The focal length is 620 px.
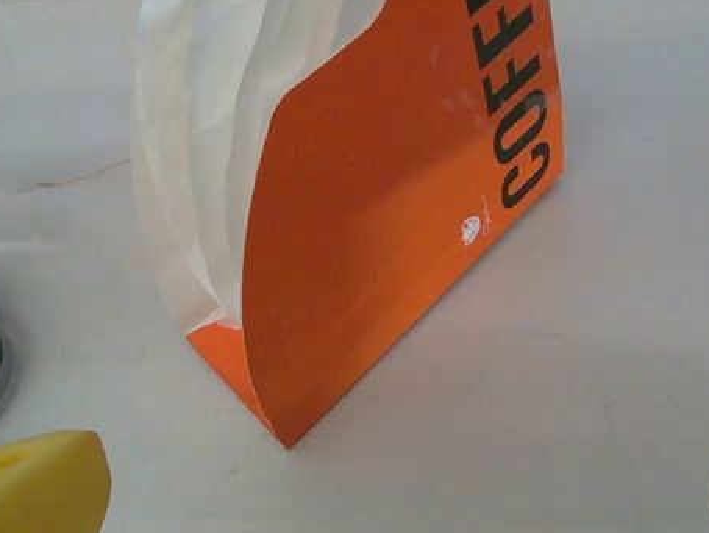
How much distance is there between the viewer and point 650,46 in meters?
0.25

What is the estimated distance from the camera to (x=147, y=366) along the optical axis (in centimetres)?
20.3

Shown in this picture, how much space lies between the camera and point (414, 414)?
0.17m

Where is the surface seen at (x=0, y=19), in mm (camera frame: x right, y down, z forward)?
(-210, -147, 374)

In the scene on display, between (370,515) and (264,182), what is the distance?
92mm

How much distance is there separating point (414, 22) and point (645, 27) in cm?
18.4

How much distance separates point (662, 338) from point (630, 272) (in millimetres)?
24

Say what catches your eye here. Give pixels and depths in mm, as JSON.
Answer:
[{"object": "orange holder", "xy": [388, 214], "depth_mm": 156}]

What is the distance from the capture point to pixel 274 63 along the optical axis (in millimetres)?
126

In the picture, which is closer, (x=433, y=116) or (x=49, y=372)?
(x=433, y=116)

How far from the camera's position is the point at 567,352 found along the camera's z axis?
177mm

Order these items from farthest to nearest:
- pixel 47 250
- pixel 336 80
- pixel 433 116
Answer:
1. pixel 47 250
2. pixel 433 116
3. pixel 336 80

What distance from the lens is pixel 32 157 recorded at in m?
0.28

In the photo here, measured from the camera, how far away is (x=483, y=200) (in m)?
0.18

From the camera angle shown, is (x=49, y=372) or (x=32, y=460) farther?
(x=49, y=372)

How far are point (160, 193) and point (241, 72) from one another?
36mm

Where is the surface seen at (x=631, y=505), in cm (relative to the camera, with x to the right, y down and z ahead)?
(6.9, 6.0, 14.9)

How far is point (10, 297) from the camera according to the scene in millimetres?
234
